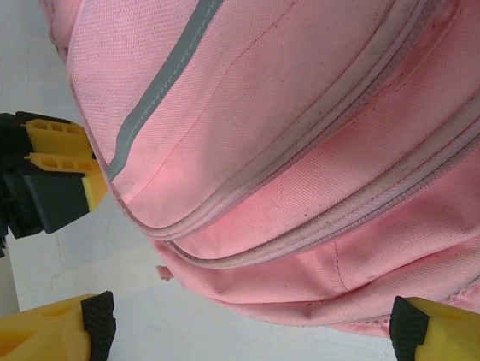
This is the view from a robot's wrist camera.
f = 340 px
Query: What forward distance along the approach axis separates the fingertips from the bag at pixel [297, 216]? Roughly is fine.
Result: Approximately 5 centimeters.
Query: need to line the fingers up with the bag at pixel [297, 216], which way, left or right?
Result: Pretty sure it's right.
